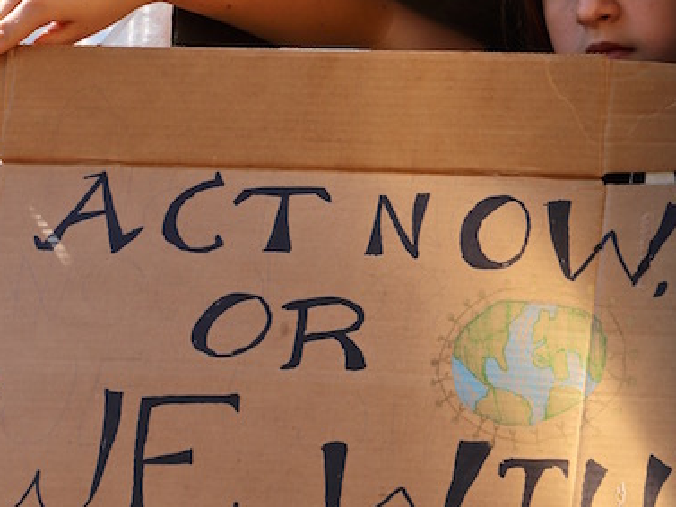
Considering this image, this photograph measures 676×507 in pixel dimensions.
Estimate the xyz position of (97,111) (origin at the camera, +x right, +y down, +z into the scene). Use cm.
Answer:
(-27, -16, 201)

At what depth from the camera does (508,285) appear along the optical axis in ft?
6.06

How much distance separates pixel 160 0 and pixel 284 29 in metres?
0.26

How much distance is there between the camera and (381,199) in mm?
1909

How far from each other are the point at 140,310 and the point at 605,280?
0.49 metres

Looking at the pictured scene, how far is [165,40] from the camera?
95.2 inches

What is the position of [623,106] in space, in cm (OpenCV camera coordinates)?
(29, -15, 186)

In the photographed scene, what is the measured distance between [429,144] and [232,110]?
0.22m

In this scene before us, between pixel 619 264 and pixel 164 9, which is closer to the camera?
pixel 619 264

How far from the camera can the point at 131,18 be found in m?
2.42

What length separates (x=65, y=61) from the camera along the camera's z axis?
2.03m

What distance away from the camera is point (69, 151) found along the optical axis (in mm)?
2010

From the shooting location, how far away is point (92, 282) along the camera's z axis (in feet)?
6.39

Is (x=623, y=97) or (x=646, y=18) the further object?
(x=646, y=18)

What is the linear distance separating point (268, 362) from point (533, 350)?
0.90ft

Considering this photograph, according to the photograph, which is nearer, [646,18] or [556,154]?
[556,154]

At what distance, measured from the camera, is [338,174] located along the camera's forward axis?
193cm

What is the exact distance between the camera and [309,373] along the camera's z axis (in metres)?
1.85

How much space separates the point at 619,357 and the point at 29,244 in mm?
656

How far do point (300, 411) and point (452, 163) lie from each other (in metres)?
0.31

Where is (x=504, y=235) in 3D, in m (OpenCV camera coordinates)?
(0.17, -0.02, 1.87)
